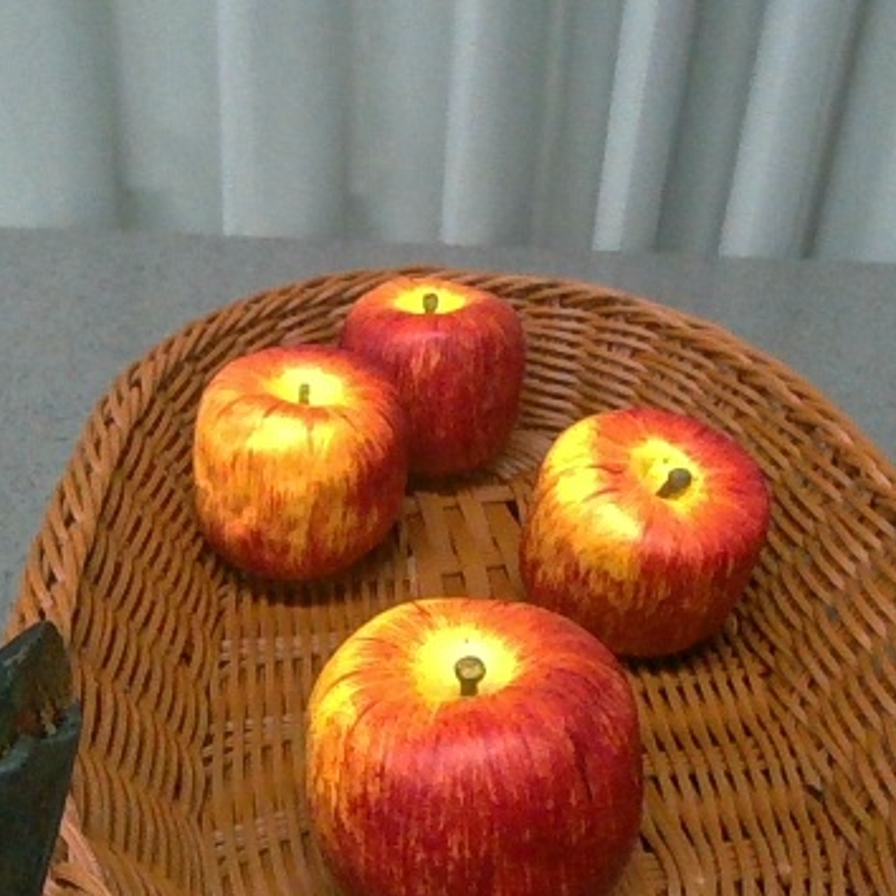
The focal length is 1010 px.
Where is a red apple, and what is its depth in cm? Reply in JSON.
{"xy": [449, 340], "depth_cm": 34.1}
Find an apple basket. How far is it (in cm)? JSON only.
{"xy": [785, 884], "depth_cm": 23.6}
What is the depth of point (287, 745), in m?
0.272
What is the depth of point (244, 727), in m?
0.276
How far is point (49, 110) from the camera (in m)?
0.629
